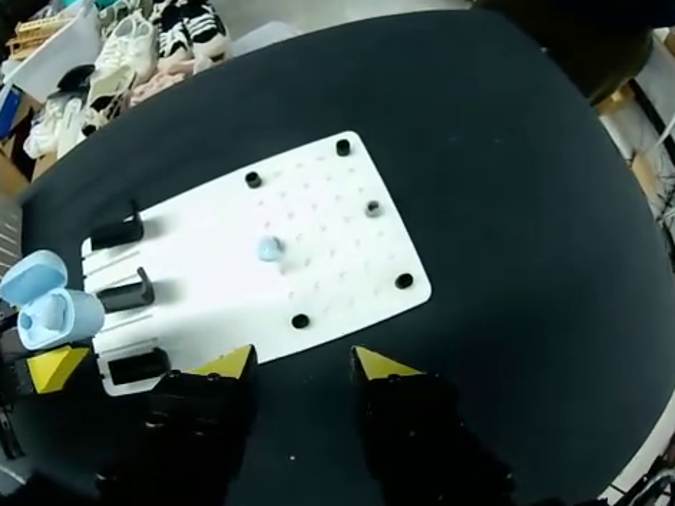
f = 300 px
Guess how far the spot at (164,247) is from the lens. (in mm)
231 millimeters

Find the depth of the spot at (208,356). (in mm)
209 millimeters

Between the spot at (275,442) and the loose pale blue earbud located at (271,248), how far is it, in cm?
15.3 centimeters

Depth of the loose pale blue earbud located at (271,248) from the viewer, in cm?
19.7 centimeters

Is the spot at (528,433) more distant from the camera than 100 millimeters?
yes

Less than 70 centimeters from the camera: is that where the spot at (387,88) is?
yes

